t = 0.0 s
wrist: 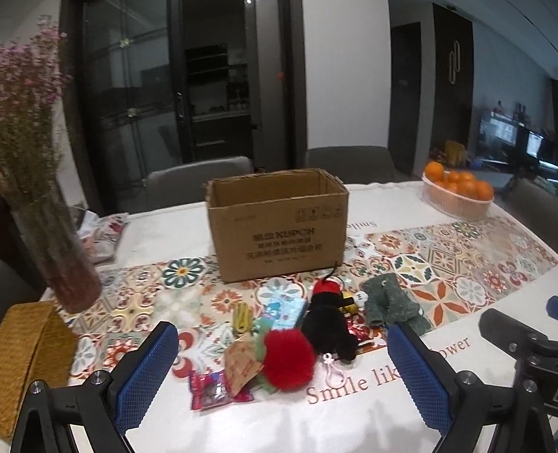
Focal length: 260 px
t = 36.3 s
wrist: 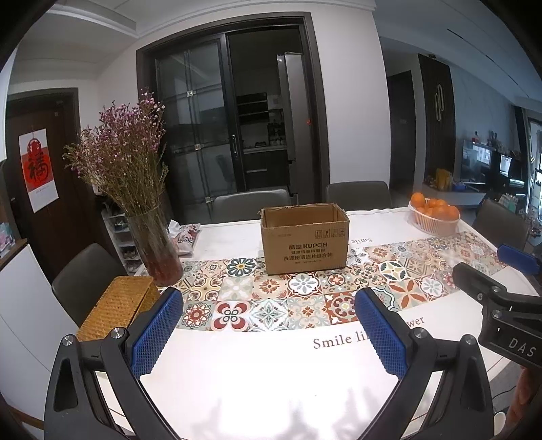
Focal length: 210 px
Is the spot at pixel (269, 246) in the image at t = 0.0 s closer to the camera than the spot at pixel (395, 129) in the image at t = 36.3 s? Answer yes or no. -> yes
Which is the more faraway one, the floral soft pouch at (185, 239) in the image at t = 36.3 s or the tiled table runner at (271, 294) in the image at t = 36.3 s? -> floral soft pouch
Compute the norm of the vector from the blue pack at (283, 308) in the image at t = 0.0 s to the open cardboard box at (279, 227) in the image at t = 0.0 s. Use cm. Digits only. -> 13.1
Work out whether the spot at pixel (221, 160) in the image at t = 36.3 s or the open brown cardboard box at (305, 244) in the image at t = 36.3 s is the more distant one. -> spot at pixel (221, 160) in the image at t = 36.3 s
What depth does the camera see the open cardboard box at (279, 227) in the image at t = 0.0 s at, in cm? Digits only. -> 41.4
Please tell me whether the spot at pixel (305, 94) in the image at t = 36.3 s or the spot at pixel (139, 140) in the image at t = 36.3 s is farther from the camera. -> spot at pixel (305, 94) in the image at t = 36.3 s
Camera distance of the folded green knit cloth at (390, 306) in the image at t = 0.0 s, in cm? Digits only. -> 33.6
